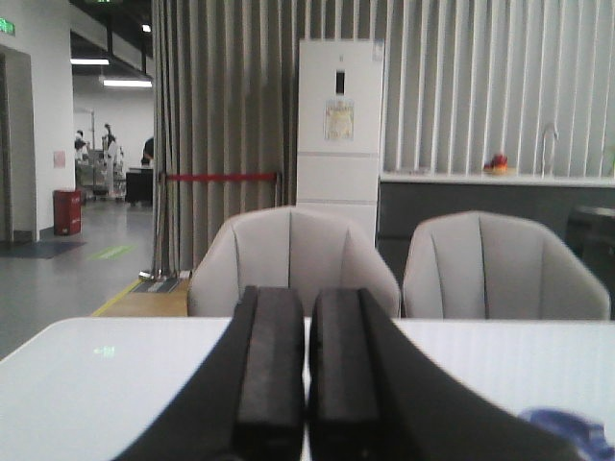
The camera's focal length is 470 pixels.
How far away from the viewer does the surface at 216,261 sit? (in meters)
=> 1.077 meters.
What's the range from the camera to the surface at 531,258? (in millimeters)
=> 1180 millimeters.
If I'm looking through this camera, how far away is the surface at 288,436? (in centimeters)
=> 7.0 centimeters.
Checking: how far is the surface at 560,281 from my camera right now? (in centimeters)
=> 113.3 centimeters.
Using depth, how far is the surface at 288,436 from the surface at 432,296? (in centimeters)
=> 112.1 centimeters.
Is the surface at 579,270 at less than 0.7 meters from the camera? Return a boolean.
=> False
